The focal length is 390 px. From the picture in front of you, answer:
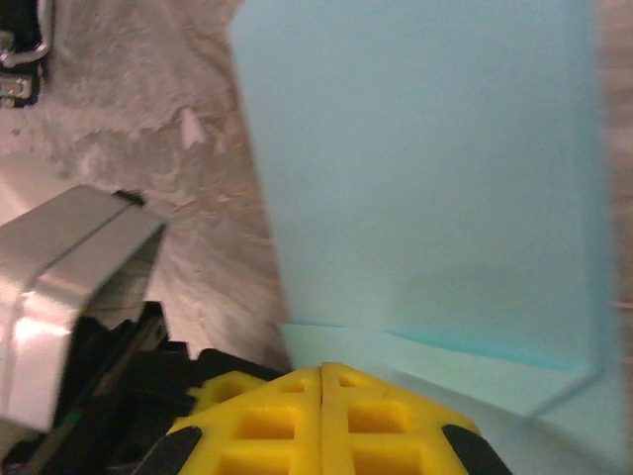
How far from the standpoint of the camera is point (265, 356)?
0.552ft

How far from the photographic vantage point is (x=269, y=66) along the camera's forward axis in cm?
12.5

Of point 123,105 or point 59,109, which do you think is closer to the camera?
point 123,105

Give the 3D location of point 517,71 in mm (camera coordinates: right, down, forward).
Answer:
(37, -31, 72)

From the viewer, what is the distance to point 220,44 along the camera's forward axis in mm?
143

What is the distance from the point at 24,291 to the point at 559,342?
0.335 feet

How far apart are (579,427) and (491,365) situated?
1.9 centimetres

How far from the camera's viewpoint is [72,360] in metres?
0.085

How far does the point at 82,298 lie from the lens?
2.74 inches

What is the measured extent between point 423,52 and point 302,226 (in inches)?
2.55

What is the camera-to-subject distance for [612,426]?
0.073m

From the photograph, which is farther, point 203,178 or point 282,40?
point 203,178

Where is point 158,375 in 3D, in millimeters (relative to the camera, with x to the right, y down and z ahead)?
(-52, 45, 125)

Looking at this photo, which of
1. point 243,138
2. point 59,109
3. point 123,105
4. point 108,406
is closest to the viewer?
point 108,406

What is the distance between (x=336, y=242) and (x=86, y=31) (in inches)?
10.14

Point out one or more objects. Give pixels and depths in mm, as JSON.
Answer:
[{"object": "paper", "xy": [425, 178], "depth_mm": 91}]

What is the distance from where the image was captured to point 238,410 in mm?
70

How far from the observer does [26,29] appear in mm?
316
